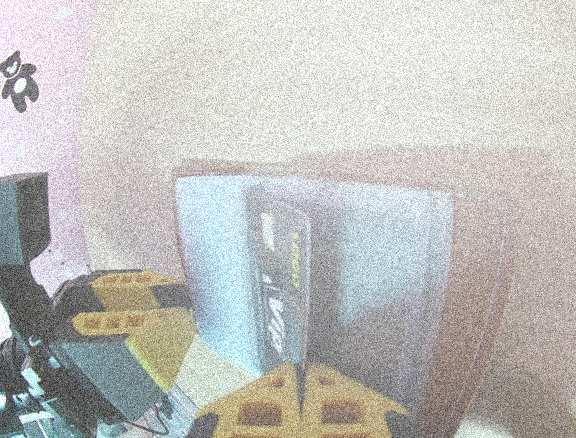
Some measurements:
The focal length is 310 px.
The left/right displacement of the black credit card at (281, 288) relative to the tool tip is 0.8 centimeters left.
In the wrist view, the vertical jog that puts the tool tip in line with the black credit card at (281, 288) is 1.9 centimeters up.
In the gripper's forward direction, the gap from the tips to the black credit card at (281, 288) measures 2.4 centimeters.
